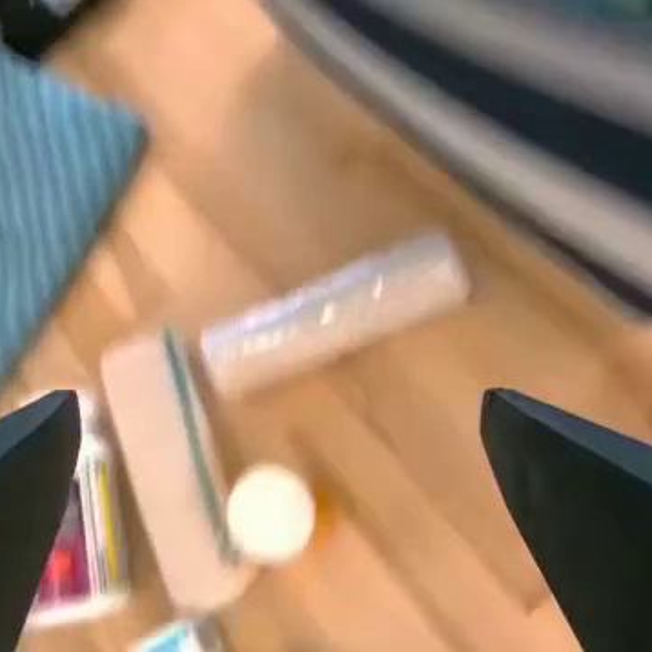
(1) I'm curious how wide the white cap is. (in mm) A rough figure will do. Just the number.
Solution: 46
(2) Compare the tan roll with the white cap: which one is closer to the camera?
Solution: white cap
(3) What distance is there between the tan roll at (163, 459) and the white cap at (268, 512)? (in mm) A rough figure will do. Just the number.
Solution: 79
